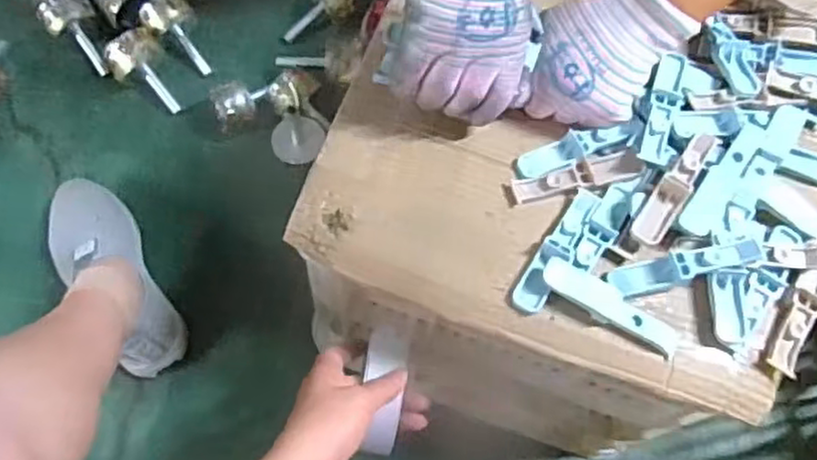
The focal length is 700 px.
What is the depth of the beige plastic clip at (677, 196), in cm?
46.7
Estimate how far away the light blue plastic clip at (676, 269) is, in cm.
46.7
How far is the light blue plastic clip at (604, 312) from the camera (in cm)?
45.6
